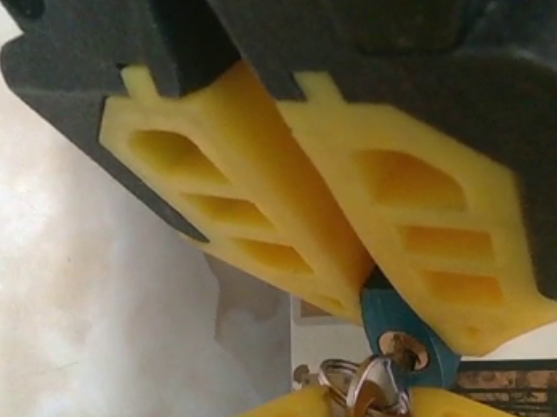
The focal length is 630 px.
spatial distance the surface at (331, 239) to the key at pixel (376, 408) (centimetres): 3.0
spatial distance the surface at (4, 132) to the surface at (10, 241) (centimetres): 2.9
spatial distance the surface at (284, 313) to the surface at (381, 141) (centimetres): 17.1
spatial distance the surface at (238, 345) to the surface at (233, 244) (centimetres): 12.2
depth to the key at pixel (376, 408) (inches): 3.7
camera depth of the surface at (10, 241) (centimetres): 17.4
